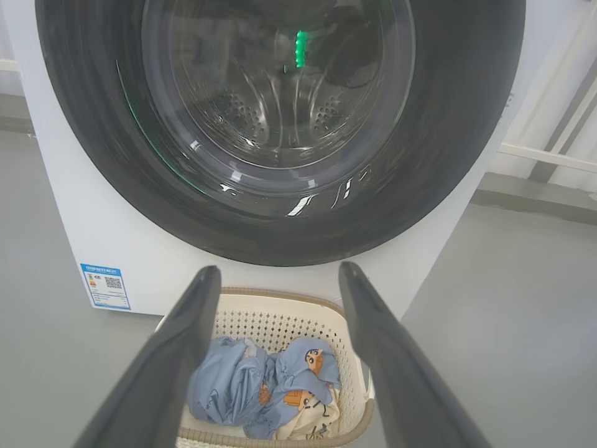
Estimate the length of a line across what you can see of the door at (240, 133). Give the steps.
True span ~ 48.1 cm
Edges: (74, 133), (491, 133)
Span in the image = 491 - 74 = 417 px
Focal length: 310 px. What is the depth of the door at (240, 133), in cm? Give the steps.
Depth = focal length * true span / span in the image = 310 * 48.1 / 417 = 35.8 cm
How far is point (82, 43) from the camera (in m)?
0.306
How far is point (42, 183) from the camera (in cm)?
92.5
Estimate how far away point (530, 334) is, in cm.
74.6
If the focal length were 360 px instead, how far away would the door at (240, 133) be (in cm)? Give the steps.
Depth = focal length * true span / span in the image = 360 * 48.1 / 417 = 41.5 cm
